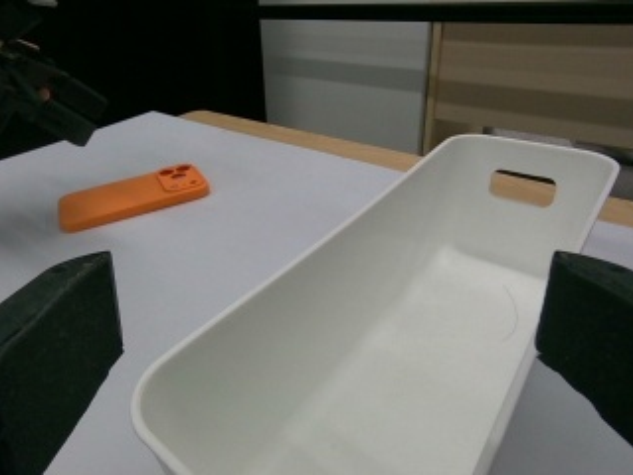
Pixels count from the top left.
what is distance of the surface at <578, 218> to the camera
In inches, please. 11.2in
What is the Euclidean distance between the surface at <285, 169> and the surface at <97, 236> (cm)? 21.6cm
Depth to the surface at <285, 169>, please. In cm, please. 50.0cm
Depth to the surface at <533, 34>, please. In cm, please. 124.9cm
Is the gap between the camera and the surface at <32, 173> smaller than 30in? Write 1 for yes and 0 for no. 1
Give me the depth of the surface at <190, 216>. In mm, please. 416mm
